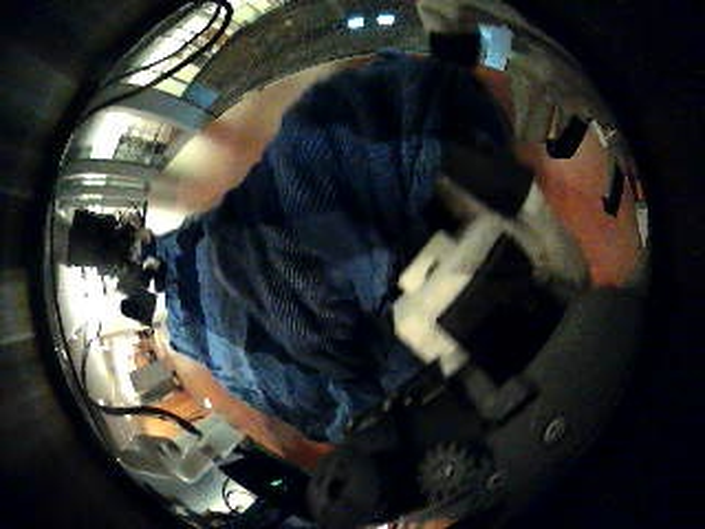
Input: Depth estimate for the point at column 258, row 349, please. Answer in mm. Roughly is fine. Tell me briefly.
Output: 112 millimetres or so.
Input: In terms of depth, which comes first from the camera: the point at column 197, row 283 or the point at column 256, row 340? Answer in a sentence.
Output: The point at column 256, row 340 is closer to the camera.
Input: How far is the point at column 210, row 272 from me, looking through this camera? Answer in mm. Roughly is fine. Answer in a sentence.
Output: Its depth is about 132 millimetres.
